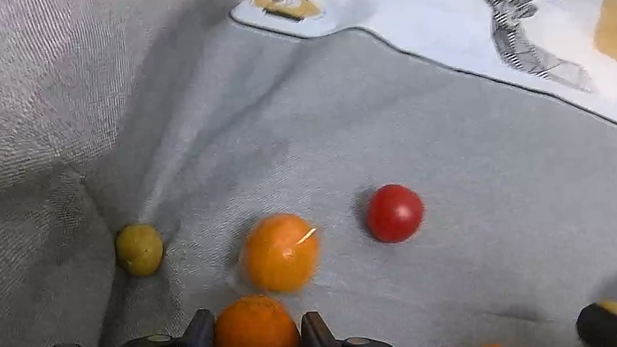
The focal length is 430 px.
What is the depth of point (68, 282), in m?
0.158
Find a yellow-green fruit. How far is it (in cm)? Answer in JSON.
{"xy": [139, 249], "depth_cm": 21.6}
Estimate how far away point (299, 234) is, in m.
0.201
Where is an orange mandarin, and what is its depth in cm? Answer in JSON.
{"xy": [258, 343], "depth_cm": 13.6}
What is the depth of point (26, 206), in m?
0.121
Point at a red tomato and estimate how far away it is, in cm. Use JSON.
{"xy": [393, 214], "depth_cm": 22.3}
